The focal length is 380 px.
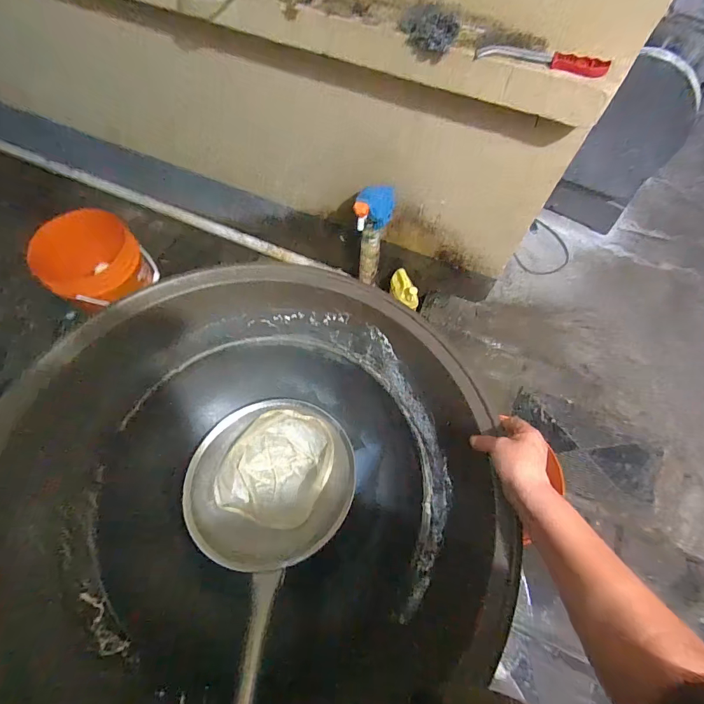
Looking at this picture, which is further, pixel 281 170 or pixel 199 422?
pixel 281 170

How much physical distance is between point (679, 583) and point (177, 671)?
1.37 metres

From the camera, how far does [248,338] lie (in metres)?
0.67

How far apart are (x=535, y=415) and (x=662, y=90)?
1131 mm

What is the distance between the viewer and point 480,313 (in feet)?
4.66

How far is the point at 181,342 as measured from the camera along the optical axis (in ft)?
2.06

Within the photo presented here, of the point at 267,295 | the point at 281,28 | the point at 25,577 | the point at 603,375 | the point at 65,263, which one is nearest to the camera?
the point at 25,577

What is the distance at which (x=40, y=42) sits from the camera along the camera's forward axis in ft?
4.67

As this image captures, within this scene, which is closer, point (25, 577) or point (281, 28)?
point (25, 577)

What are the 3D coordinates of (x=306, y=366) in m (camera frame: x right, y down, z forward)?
(-0.083, 0.026, 0.698)

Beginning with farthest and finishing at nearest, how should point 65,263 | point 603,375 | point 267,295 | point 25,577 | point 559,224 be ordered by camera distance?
point 559,224
point 603,375
point 65,263
point 267,295
point 25,577

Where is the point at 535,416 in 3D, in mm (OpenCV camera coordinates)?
(645, 227, 1345)

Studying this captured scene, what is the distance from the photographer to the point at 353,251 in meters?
1.47

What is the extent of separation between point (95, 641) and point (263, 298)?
0.50 m

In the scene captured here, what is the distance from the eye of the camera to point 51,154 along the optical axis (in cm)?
170.0

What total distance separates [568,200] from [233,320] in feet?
5.29

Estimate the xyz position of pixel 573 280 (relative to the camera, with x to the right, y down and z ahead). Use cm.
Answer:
(85.5, -27.6, 147.6)

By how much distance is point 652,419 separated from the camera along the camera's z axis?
1.29m

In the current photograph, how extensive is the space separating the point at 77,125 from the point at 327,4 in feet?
4.74

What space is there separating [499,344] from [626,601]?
1147 mm

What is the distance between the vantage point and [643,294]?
1759 mm

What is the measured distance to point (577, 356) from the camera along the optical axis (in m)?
1.44
